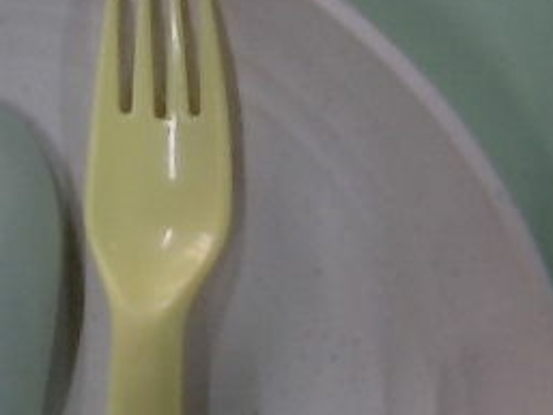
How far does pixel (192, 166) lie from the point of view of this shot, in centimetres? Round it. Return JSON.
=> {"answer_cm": 17}
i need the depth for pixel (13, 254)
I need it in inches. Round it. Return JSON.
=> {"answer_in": 7}
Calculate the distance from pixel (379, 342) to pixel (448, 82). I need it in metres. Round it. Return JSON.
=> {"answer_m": 0.05}
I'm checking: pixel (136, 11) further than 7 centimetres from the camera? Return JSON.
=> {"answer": true}
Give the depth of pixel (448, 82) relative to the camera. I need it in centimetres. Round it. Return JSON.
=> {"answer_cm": 18}
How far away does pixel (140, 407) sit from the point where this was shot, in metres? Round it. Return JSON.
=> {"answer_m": 0.17}
